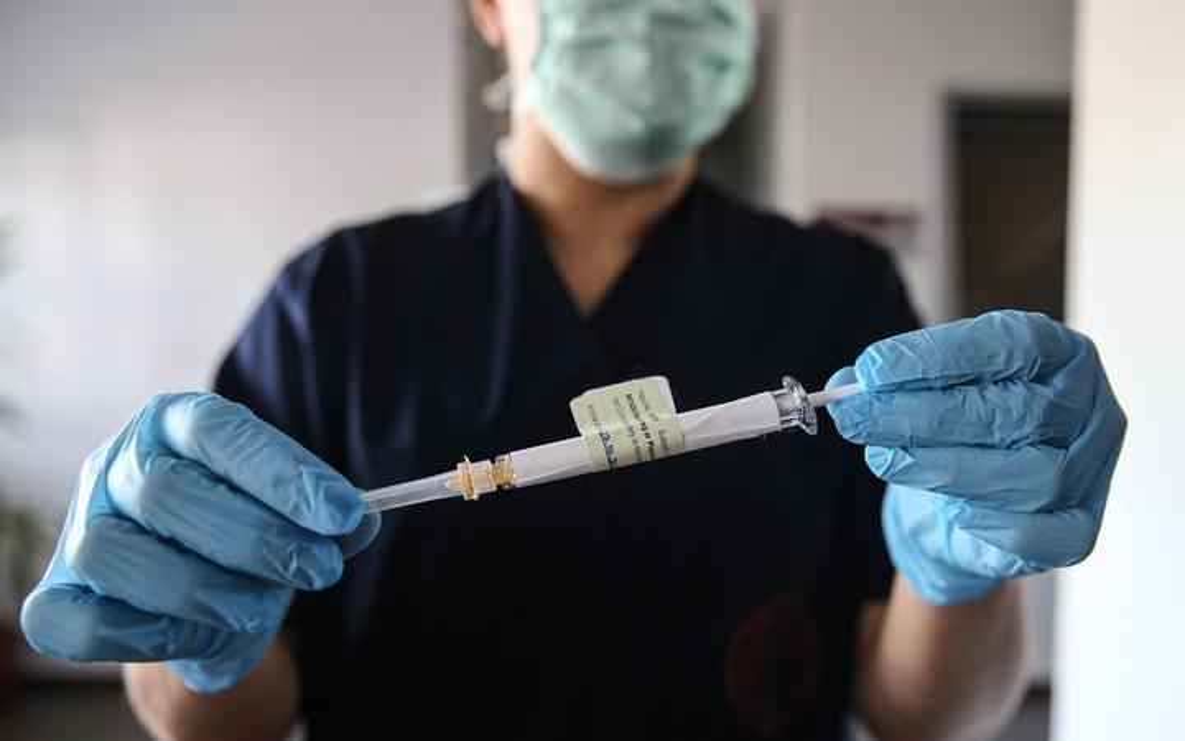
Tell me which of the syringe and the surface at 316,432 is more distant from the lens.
The surface at 316,432 is the farther one.
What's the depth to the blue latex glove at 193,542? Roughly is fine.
Depth: 31 centimeters.
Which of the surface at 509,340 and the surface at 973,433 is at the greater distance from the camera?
It's the surface at 509,340.
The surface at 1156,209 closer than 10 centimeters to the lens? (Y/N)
N
